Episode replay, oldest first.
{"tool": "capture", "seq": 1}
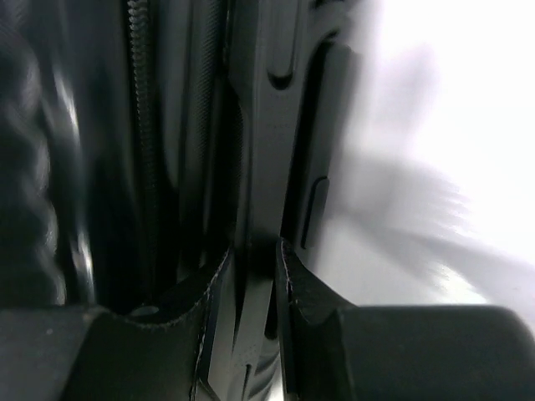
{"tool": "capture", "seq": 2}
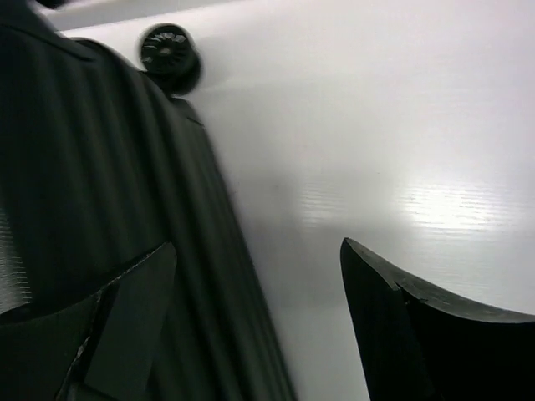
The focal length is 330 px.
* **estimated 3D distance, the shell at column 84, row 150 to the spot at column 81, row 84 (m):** 0.036
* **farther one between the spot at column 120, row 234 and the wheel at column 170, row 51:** wheel at column 170, row 51
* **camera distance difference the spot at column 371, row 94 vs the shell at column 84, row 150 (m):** 0.145
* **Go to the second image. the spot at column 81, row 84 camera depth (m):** 0.157
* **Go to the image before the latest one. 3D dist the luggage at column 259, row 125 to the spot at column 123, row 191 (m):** 0.061
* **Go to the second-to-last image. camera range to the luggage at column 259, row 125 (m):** 0.119
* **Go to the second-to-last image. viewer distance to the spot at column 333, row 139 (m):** 0.167
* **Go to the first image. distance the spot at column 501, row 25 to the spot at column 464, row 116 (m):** 0.033
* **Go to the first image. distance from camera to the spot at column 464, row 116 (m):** 0.130
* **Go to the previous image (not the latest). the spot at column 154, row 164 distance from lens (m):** 0.130
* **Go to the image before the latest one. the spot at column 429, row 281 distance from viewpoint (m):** 0.149
